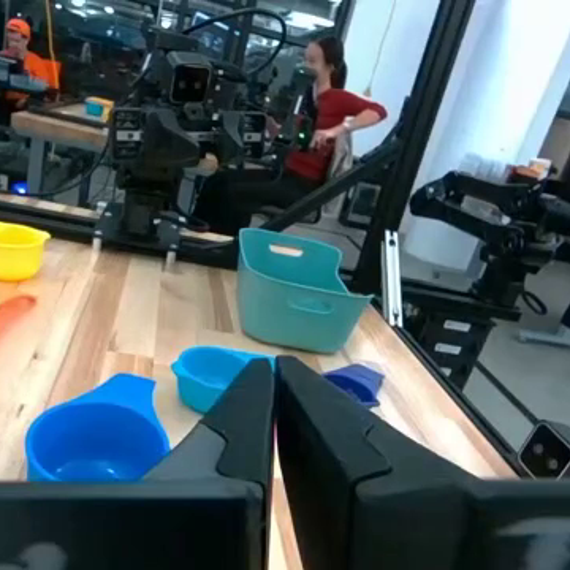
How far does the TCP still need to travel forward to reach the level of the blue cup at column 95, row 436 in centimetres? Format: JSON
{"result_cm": 17.8}
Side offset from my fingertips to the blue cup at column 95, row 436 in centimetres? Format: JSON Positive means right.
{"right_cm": -9.3}
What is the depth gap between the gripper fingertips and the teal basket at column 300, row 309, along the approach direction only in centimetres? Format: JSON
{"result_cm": 40.2}
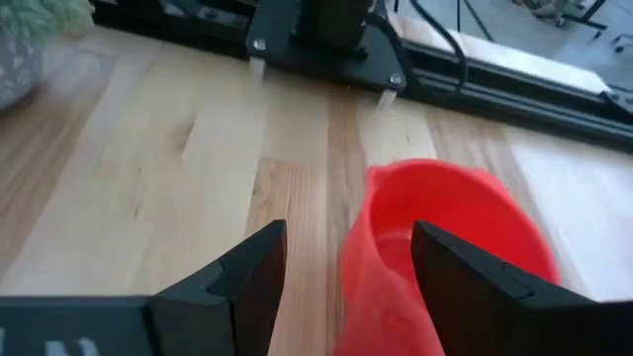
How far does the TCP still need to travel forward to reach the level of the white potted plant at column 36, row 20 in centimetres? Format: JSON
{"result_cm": 5.8}
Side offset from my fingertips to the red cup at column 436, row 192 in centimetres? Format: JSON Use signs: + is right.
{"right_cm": 5.1}
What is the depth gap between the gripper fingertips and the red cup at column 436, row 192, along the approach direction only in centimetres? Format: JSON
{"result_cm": 6.1}
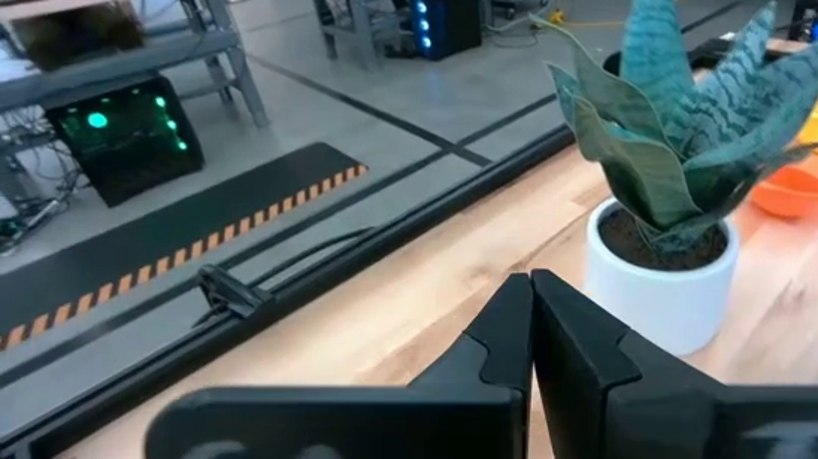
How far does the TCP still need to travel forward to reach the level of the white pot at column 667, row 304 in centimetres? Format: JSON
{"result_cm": 16.3}
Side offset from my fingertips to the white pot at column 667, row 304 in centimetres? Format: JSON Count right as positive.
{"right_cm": 10.4}
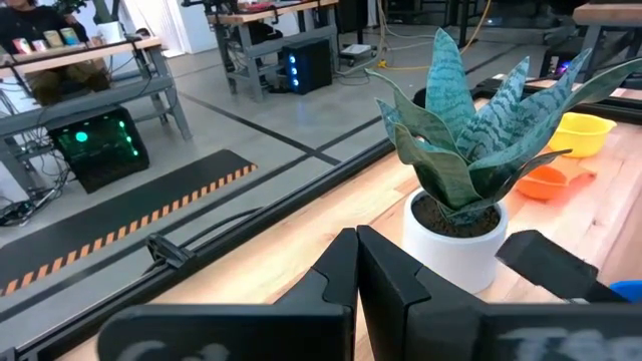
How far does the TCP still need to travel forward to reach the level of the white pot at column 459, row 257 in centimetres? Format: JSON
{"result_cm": 15.7}
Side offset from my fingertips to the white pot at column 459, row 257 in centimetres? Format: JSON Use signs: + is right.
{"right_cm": 11.2}
